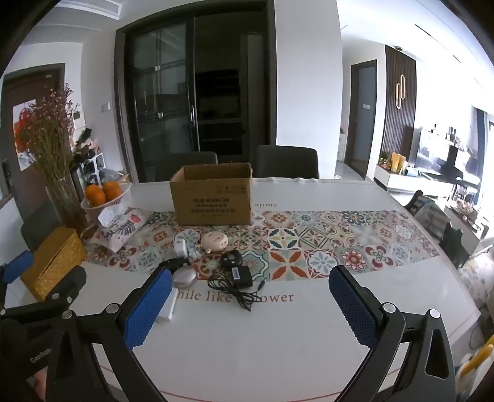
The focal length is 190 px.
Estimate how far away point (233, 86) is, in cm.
156.9
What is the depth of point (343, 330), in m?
0.286
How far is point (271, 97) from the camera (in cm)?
138.5
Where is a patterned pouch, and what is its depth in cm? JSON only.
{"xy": [122, 228], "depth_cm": 49.2}
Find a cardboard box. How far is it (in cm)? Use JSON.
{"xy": [208, 194], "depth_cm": 52.2}
